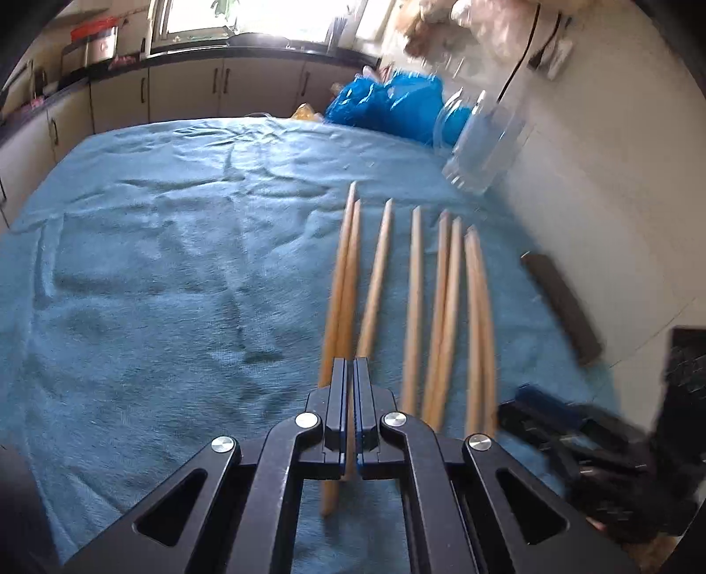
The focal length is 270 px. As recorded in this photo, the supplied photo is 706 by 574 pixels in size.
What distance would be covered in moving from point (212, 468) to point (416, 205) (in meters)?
0.288

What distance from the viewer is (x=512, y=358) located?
0.188 m

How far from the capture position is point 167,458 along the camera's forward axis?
8.8 cm

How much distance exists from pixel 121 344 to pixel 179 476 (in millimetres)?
106

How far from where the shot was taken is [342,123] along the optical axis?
59.0 cm

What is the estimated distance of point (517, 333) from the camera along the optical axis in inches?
8.18

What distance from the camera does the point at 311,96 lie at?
1012 millimetres

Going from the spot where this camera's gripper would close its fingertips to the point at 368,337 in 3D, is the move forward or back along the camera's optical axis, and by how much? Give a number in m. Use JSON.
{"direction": "forward", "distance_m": 0.029}

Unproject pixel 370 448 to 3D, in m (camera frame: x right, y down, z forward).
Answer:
(0.006, 0.046, 0.073)

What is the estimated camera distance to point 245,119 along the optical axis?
0.314m

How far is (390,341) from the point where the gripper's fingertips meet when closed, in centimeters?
4.5

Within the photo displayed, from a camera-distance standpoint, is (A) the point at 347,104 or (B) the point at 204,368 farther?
(A) the point at 347,104

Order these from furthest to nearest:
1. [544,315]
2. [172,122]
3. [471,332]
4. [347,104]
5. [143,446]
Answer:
[347,104] → [172,122] → [544,315] → [471,332] → [143,446]

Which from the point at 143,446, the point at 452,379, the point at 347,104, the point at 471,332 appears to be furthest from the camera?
the point at 347,104

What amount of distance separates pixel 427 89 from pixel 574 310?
0.527 meters

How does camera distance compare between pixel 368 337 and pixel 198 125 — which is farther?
pixel 198 125

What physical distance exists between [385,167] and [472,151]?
0.476 ft

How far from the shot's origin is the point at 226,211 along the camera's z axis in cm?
19.4

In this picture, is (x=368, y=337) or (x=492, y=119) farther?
(x=492, y=119)

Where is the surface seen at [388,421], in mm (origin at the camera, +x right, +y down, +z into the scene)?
(12, 39, 78)

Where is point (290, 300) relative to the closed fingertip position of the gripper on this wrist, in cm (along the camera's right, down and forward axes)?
(-3.7, -3.2, 3.3)

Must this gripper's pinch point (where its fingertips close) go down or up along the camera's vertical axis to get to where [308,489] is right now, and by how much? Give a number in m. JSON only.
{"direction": "down", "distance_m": 0.056}

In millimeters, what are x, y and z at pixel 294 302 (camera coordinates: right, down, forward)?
(-34, 4, 163)

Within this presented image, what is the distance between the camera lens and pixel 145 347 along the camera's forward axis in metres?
0.116

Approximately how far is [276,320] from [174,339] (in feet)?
0.201

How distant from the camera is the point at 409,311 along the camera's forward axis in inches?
7.20

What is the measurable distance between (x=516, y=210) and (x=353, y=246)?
0.472m
